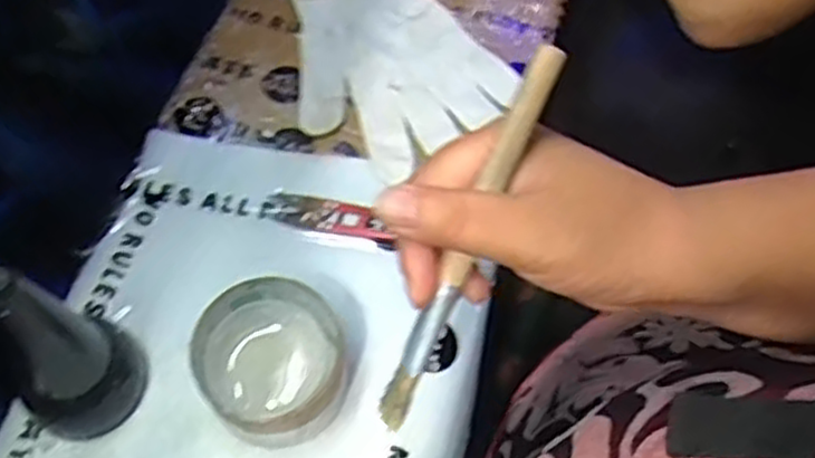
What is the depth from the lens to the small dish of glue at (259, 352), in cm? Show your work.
Edges: (268, 277), (268, 447)
Actual span across the line of sight ≈ 9.7 cm
Apparent span = 447 - 277 = 170 px
Focal length ≈ 820 px
Distance from the camera = focal length × actual span / apparent span = 820 × 9.7 / 170 = 46.8 cm
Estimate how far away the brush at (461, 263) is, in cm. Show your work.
Edges: (553, 45), (384, 423)
Actual span across the line of sight ≈ 15.3 cm
Apparent span = √((553 - 384)² + (423 - 45)²) = 414 px
Distance from the camera = focal length × actual span / apparent span = 820 × 15.3 / 414 = 30.3 cm
